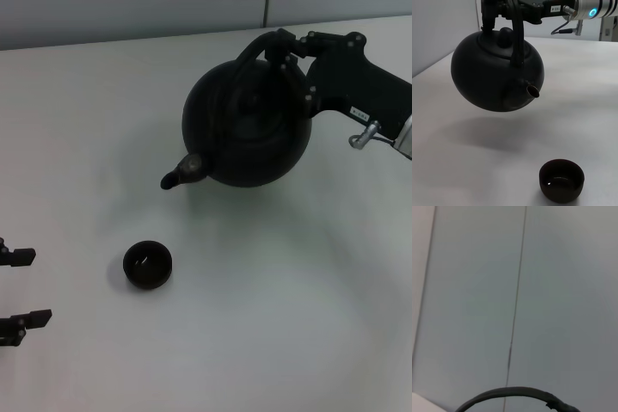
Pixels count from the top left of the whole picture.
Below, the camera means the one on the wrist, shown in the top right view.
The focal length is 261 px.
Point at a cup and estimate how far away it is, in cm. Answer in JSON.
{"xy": [561, 179], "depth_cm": 32.5}
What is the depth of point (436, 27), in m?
0.666
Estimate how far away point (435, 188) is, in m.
0.323
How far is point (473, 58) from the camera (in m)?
0.321
